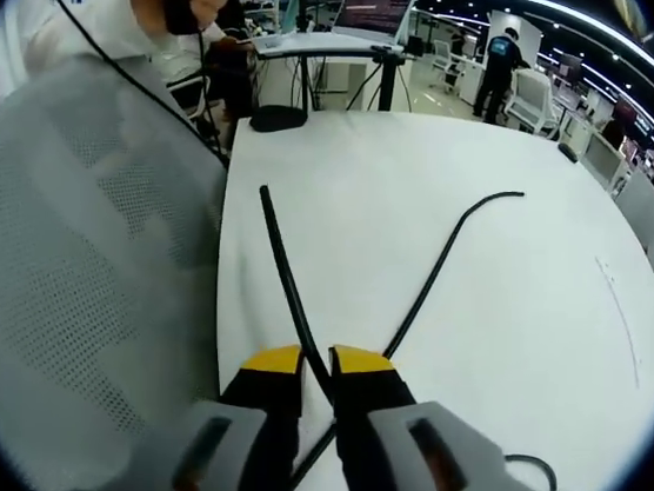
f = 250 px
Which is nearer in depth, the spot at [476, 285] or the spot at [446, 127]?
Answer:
the spot at [476, 285]
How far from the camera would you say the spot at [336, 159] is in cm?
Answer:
approximately 32.3 cm
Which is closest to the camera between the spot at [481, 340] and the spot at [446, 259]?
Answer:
the spot at [481, 340]
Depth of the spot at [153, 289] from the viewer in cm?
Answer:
approximately 15.2 cm
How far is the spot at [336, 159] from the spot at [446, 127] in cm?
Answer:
approximately 29.6 cm
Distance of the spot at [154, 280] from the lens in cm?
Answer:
approximately 15.6 cm
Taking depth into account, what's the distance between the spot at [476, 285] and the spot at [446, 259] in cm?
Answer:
approximately 4.1 cm
